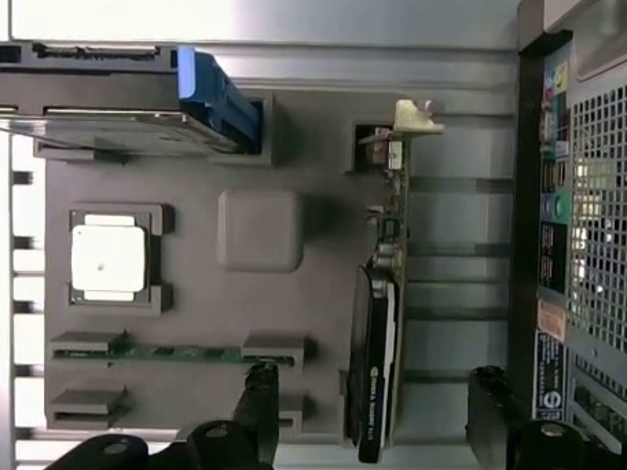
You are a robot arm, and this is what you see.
| point <275, 195> camera distance (cm) | 18.7 |
| point <233, 46> observed depth (cm) | 32.9 |
| sensor-to-point <264, 232> distance (cm) | 18.8 |
| point <360, 79> or point <605, 429> nearer camera | point <605, 429> |
| camera range to point <184, 180> (cm) | 32.8 |
